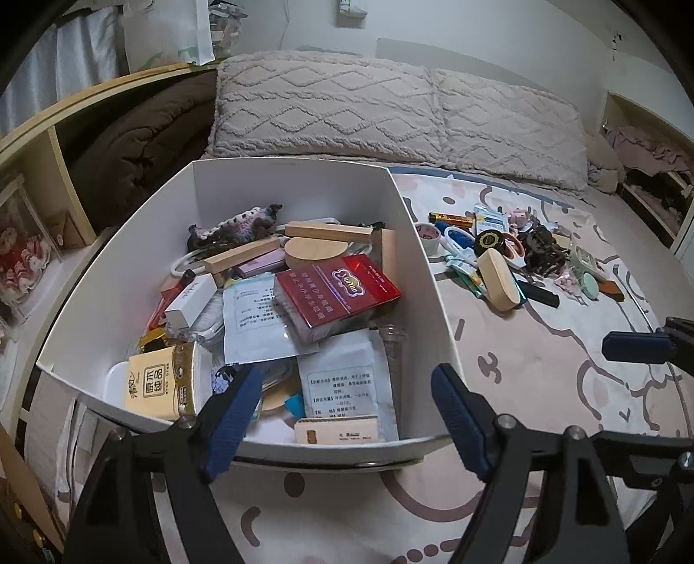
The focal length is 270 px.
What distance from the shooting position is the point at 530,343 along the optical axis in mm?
260

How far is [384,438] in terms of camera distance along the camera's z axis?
0.167 m

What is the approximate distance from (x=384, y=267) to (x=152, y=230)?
0.240 metres

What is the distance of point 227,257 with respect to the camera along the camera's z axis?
0.815 feet

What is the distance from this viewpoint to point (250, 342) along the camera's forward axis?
0.179 meters

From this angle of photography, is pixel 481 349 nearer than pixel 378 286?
No

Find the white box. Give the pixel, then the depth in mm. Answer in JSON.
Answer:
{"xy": [416, 242], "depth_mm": 197}

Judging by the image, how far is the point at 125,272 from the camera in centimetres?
18.1

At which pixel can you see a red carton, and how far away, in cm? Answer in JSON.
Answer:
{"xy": [336, 295], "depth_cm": 19.3}

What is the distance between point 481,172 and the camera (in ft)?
2.080

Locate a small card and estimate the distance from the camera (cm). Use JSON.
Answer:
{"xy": [336, 430], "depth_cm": 15.3}

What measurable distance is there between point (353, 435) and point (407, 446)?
5.9 centimetres

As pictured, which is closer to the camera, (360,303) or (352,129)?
(360,303)

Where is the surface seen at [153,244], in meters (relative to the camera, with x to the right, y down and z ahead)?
(-0.201, -0.056, 0.225)

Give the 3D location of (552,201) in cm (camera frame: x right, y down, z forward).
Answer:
(54.8, -25.3, 50.7)

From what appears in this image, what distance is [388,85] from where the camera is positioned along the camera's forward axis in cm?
56.0

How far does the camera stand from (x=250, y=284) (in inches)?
8.92

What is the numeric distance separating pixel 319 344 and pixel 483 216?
14.82 inches

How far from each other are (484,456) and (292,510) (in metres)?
0.160

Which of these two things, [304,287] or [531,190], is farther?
[531,190]
